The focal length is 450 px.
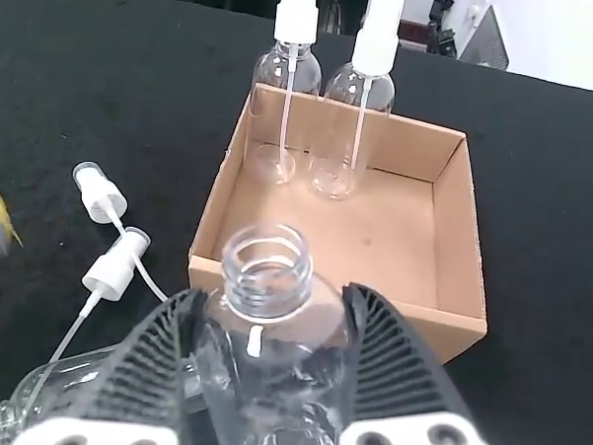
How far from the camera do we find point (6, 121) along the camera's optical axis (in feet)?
1.080

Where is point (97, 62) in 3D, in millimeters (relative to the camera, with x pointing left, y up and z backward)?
(167, 134, -375)

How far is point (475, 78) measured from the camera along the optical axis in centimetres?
45.3

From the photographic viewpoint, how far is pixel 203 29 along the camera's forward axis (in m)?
0.425

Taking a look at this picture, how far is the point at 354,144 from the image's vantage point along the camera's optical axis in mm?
323

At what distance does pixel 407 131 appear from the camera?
0.340 meters

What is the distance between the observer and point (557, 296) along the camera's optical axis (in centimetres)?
33.2

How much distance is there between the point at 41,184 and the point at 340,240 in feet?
0.696

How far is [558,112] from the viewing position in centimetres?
44.6

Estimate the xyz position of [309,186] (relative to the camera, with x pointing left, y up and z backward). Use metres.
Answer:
(-0.010, 0.027, -0.342)

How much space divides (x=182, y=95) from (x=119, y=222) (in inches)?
5.44

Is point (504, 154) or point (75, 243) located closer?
point (75, 243)

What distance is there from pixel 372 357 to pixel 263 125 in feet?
0.817

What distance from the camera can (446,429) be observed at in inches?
3.03

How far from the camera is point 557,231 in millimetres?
367

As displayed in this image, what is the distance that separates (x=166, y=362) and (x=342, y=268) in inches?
8.94

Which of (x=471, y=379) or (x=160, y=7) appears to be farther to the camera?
(x=160, y=7)

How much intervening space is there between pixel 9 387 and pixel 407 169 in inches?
12.05

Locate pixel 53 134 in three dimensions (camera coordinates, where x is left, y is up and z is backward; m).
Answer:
(0.179, 0.065, -0.330)

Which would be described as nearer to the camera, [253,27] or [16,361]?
[16,361]

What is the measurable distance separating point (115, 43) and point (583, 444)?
1.489ft
